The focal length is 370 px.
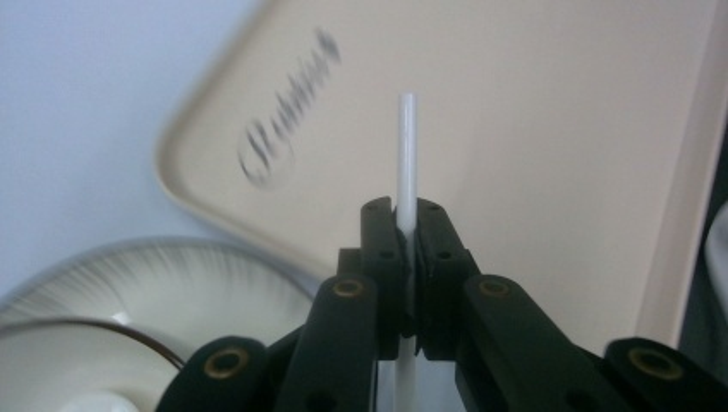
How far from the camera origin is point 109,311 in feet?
0.55

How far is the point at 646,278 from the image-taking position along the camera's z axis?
0.609 feet

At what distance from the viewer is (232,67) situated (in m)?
0.22

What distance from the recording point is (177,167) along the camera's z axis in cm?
19.9

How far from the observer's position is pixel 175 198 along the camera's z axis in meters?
0.18

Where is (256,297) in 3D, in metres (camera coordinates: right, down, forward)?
(-0.048, 0.040, 0.164)

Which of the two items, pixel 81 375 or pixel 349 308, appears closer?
pixel 349 308

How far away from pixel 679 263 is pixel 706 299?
2.1cm

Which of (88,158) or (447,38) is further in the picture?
(447,38)

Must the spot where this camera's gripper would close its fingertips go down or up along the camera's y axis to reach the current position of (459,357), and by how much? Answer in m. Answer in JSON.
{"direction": "down", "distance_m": 0.025}

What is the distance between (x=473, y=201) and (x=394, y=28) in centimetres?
12.2

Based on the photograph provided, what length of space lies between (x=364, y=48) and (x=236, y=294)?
16.0cm

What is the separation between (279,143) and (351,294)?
0.498 ft

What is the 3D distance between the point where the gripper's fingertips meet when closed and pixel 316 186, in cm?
9.4

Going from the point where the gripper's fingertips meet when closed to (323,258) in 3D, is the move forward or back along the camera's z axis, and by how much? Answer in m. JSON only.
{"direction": "forward", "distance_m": 0.072}

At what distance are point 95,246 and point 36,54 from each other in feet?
0.45

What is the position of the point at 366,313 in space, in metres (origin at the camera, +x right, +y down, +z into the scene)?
(0.000, 0.019, 0.066)

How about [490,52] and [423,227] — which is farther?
[490,52]

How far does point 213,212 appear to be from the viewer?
191mm

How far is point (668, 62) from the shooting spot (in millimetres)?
228

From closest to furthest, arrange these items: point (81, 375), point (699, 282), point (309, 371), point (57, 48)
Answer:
1. point (309, 371)
2. point (81, 375)
3. point (699, 282)
4. point (57, 48)

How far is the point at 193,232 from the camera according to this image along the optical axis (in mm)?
193

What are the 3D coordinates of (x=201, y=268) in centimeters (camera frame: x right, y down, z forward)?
(-7.2, 2.8, 16.5)

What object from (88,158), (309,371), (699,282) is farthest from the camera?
(88,158)

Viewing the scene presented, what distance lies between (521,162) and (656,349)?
6.29 inches

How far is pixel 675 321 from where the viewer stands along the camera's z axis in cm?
17.3

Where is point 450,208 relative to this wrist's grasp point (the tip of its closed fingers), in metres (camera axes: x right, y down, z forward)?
(0.036, -0.006, 0.083)
